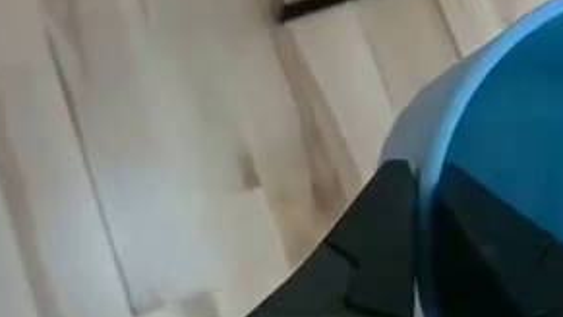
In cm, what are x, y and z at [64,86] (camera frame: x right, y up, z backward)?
(-12.0, 4.2, -37.1)

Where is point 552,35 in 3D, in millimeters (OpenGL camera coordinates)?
(59, 26, -128)

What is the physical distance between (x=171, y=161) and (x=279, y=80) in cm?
7.7

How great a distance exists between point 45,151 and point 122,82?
0.181 feet

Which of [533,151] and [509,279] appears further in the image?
[533,151]

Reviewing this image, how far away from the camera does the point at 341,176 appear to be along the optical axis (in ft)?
1.23

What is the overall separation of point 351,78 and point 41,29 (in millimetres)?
179

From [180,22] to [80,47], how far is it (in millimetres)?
57

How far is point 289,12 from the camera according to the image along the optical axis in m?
0.38

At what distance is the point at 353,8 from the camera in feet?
1.25

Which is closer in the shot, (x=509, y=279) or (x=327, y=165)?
(x=509, y=279)

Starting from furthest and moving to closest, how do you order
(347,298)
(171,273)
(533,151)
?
(171,273) > (533,151) > (347,298)

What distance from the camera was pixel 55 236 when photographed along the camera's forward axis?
1.195ft

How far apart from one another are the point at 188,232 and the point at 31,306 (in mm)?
86

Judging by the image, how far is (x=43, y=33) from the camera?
37.2 cm

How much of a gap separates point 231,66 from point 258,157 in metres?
0.06

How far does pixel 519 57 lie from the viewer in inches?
5.46

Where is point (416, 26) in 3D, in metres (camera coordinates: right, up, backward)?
(0.085, 0.083, -0.383)

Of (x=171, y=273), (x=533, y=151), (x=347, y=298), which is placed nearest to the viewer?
(x=347, y=298)

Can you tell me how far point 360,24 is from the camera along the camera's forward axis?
0.38 m

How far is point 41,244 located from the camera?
0.36 meters

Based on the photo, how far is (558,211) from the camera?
15.7cm

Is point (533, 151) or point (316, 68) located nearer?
point (533, 151)
